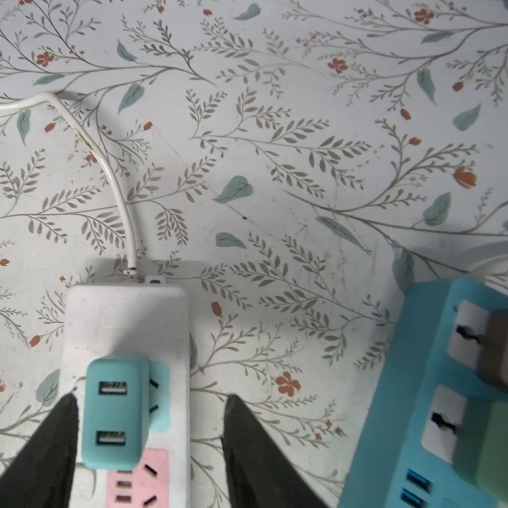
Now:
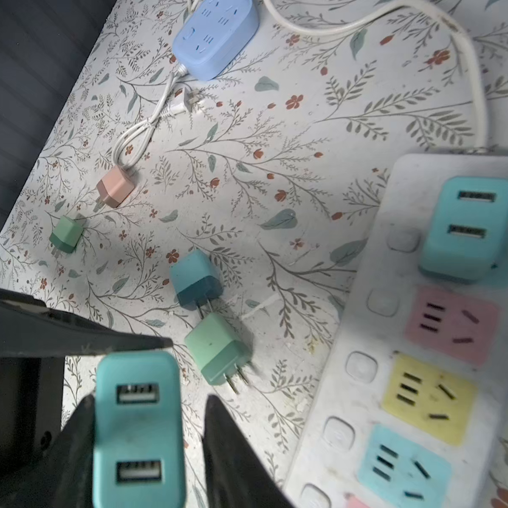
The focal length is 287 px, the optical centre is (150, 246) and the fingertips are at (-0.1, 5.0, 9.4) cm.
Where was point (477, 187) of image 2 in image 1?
[112, 377]
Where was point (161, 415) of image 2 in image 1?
out of view
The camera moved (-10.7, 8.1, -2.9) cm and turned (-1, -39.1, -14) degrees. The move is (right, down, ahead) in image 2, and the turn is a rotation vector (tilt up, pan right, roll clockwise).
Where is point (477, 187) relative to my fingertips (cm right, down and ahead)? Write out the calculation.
Same point in image 1: (112, 377)
Lens distortion: small
Without the rotation = (112, 377) rotated by (1, 39.1, 14) degrees = (286, 398)
Parallax in y = 398 - 187 = 211 px
Pixels from centre = 398 - 246 = 152 px
Depth = (focal length * move down - pixels from centre * move ahead) / parallax = (287 * 8.1 - 152 * (-2.9)) / 211 = (2324.7 - (-440.8)) / 211 = 2765.5 / 211 = 13.1 cm
Right of the camera: about 15.0 cm
Down from the camera: about -2.5 cm
Offset = (right, down, depth) - fingertips = (15.0, -2.5, 13.1) - (-0.1, 5.0, 9.4) = (15.1, -7.5, 3.7) cm
Would the fingertips close on that exact spot? no
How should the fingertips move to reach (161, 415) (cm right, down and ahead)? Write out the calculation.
Same point in image 1: out of view, so can't triangulate
Depth: about 7.9 cm
Right of the camera: about 0.3 cm
Down from the camera: about 4.4 cm
Offset = (right, down, depth) - fingertips = (0.3, 4.4, 7.9) - (-0.1, 5.0, 9.4) = (0.4, -0.6, -1.5) cm
Would the fingertips close on that exact spot? maybe
